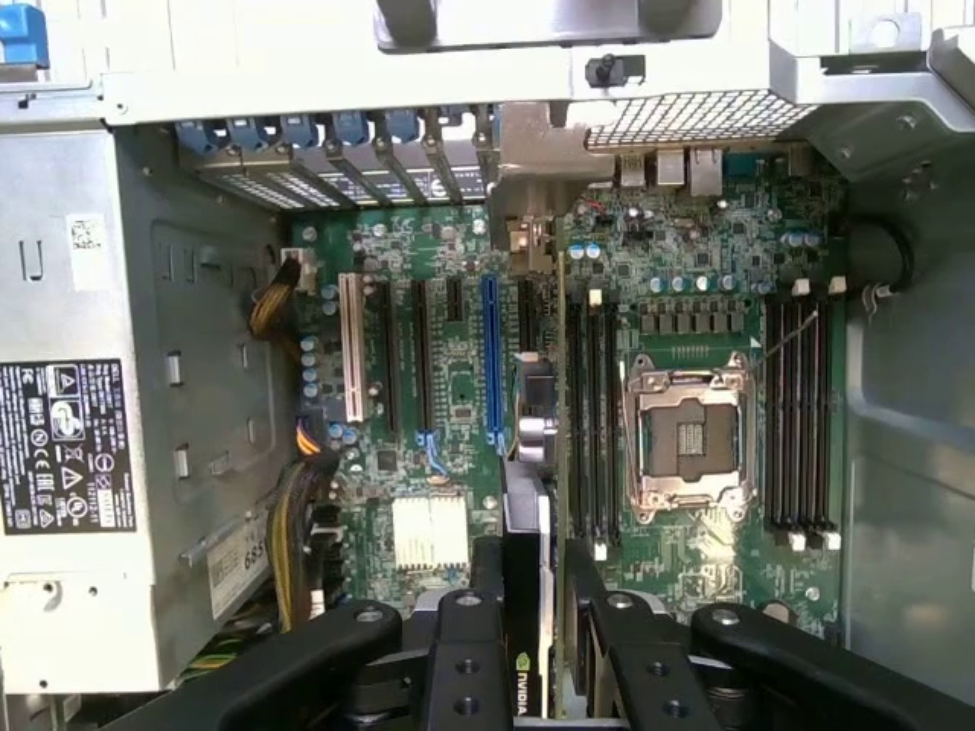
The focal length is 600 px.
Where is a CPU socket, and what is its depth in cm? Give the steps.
Location: (689, 422)
Opposite edges: (687, 370), (692, 507)
Size in the image = √((692 − 687)² + (507 − 370)²) = 137 px
Physical size ≈ 8.2 cm
Depth = focal length × physical size ÷ size in the image = 600 × 8.2 ÷ 137 = 35.9 cm
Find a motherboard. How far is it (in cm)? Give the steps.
Location: (678, 288)
Opposite edges: (302, 395), (841, 395)
Size in the image = 841 − 302 = 539 px
Physical size ≈ 31.8 cm
Depth = focal length × physical size ÷ size in the image = 600 × 31.8 ÷ 539 = 35.4 cm
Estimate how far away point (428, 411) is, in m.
0.358
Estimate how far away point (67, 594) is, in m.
0.226
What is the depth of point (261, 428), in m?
0.320
